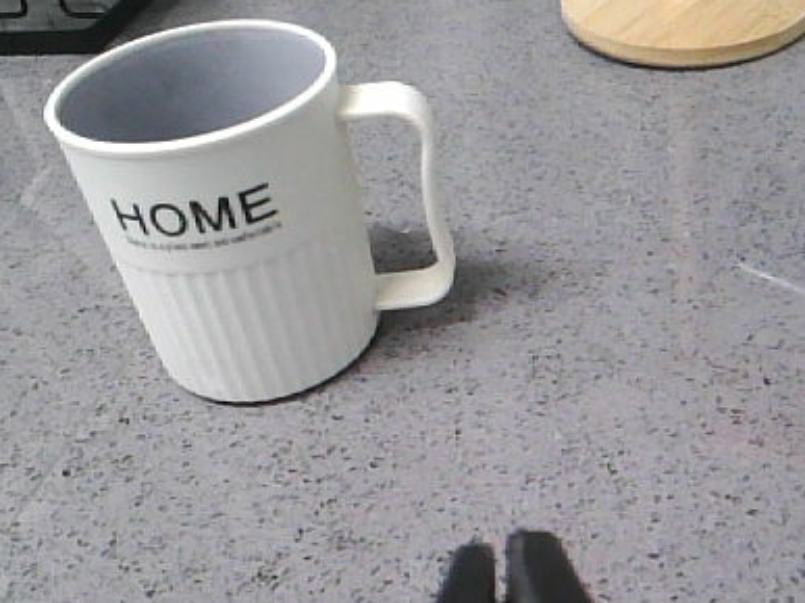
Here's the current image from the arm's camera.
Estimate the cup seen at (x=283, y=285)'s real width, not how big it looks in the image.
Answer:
10.2 cm or so.
